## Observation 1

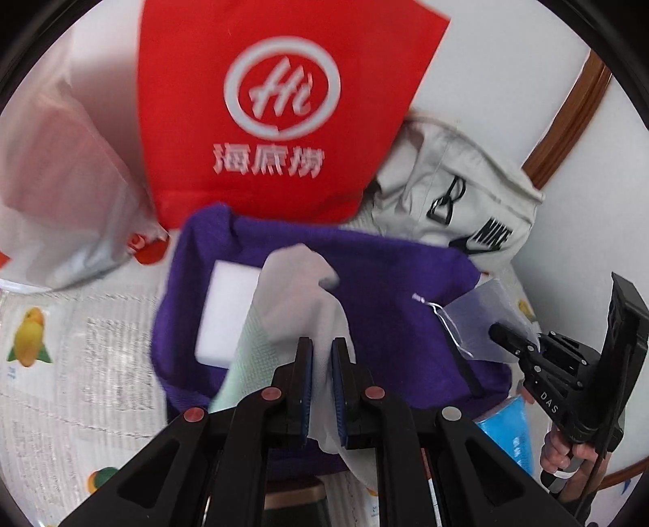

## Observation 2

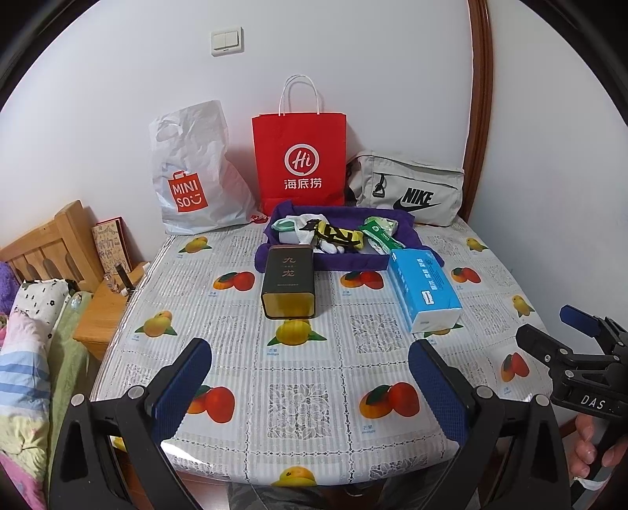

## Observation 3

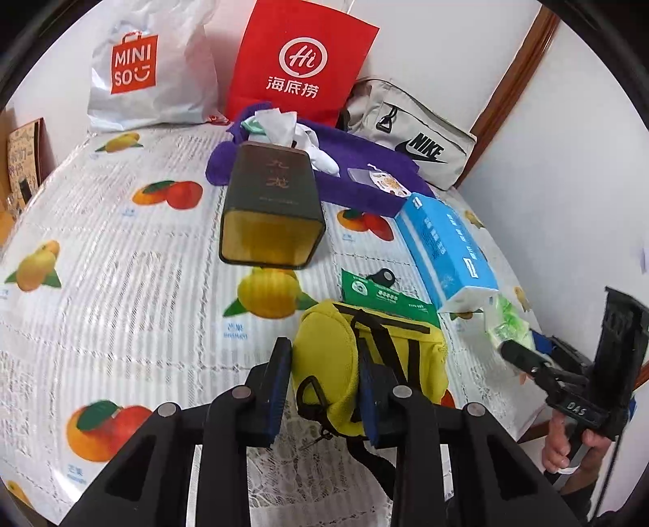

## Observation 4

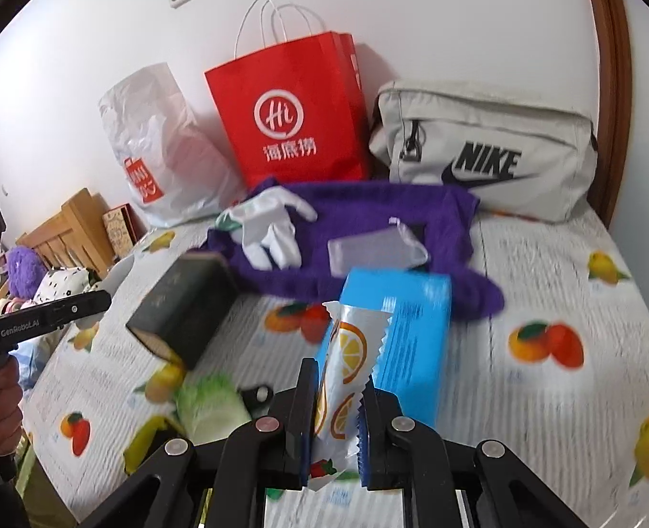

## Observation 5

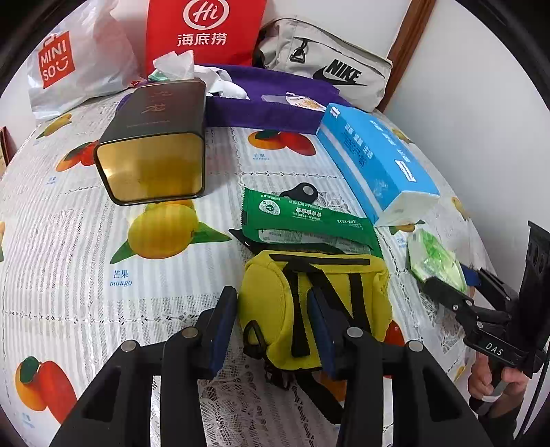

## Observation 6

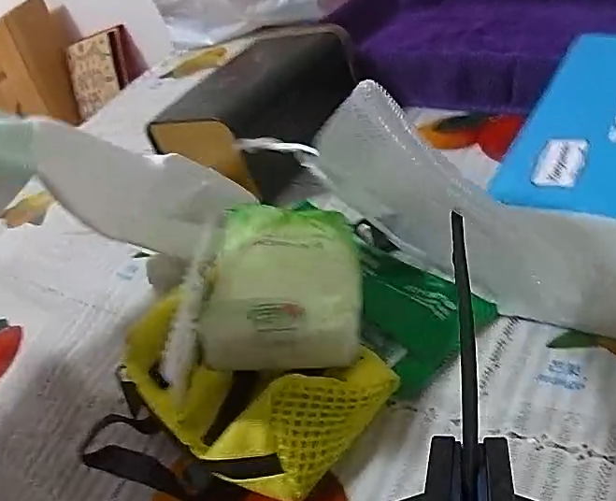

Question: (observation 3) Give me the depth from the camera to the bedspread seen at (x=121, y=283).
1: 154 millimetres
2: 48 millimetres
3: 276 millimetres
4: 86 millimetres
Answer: 1: 154 millimetres

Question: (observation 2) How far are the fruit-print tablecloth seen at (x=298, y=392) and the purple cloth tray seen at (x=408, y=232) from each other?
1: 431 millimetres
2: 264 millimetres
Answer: 1: 431 millimetres

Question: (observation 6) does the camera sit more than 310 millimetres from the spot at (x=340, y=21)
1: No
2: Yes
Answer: 2: Yes

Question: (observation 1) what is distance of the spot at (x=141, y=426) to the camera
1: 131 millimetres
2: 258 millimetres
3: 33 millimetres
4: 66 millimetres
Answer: 1: 131 millimetres

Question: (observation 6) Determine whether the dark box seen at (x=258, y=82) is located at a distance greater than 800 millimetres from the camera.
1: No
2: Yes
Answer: 1: No

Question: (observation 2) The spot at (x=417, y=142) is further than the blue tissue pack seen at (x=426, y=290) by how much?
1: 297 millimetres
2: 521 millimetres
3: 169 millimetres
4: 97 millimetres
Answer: 1: 297 millimetres

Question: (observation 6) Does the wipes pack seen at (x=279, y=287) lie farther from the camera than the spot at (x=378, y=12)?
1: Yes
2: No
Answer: 2: No

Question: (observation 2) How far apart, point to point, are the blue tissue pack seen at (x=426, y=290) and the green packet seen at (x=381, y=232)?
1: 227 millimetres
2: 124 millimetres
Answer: 1: 227 millimetres

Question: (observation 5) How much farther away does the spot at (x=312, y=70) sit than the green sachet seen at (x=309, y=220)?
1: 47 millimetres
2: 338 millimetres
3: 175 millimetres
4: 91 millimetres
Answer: 3: 175 millimetres

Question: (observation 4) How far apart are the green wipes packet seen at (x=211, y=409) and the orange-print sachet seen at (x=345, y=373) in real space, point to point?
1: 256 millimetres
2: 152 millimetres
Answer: 2: 152 millimetres

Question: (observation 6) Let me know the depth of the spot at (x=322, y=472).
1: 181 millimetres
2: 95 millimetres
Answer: 1: 181 millimetres

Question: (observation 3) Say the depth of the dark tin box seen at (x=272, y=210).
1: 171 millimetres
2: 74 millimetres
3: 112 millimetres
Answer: 1: 171 millimetres

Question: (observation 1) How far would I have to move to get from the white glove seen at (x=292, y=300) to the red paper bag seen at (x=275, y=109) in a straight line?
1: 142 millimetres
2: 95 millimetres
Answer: 1: 142 millimetres

